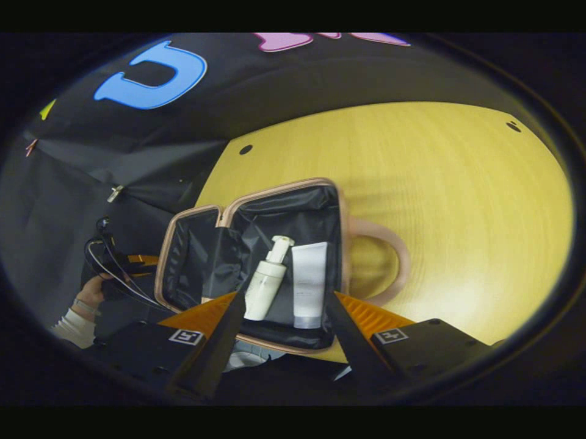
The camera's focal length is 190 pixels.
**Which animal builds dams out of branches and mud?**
The beaver

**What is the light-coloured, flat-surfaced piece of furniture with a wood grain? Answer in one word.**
Table

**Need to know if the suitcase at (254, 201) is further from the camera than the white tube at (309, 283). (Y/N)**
Y

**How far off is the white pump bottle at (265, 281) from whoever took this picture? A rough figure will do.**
approximately 10 in

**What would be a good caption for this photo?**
A gripper reaches toward toiletries packed in a small open case on a wooden table.

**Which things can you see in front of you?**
I can see an open case with a pump bottle and a tube inside, a wooden table, a blue letter on a dark backdrop, some cables and part of a person's arm.

